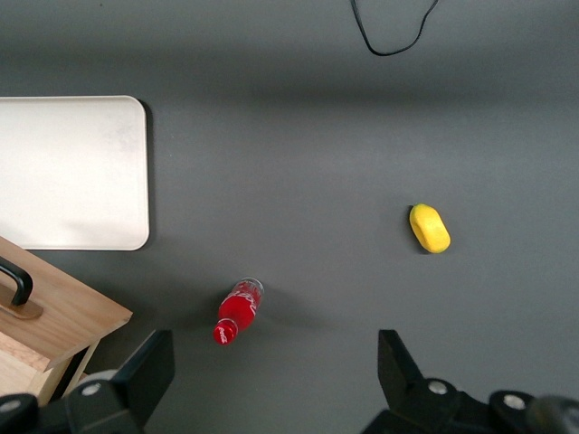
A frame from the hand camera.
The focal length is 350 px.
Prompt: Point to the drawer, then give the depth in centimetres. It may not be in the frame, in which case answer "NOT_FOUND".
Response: <54, 316>, 37.6 centimetres

